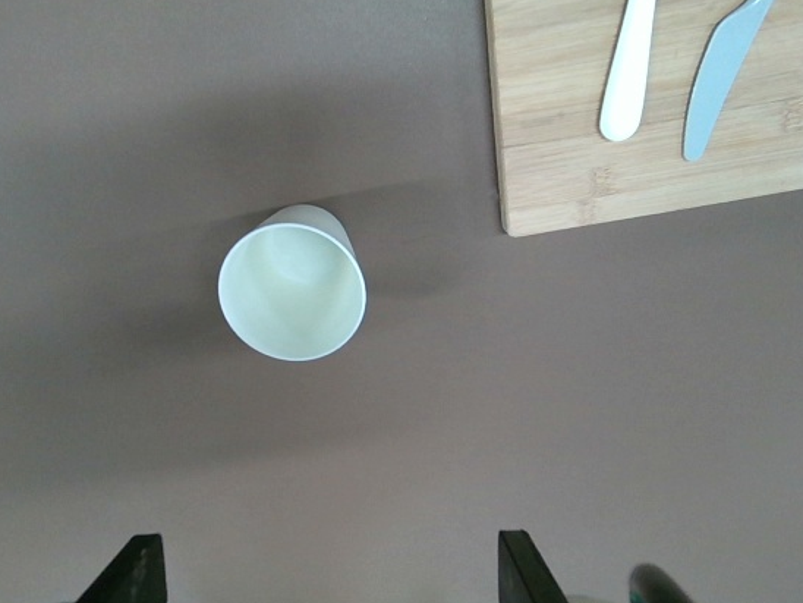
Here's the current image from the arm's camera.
Q1. fingertips—the white knife @ 626,60 distance?
Options: 47.1 cm | 28.8 cm
A1. 28.8 cm

Q2. Please tell me the depth of the cutting board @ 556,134 as seen from the camera.
Options: 17.3 cm | 9.3 cm | 5.0 cm | 32.2 cm
A2. 32.2 cm

Q3. Does the end effector need a leftward or rightward shift to align with the cutting board?
Options: left | right
A3. right

Q4. Should the TCP slide left or right to align with the grey knife @ 717,69?
Options: left | right
A4. right

Q5. how far do I still have to push forward to be even with the grey knife @ 717,69
Options: 16.3 cm | 35.4 cm
A5. 16.3 cm

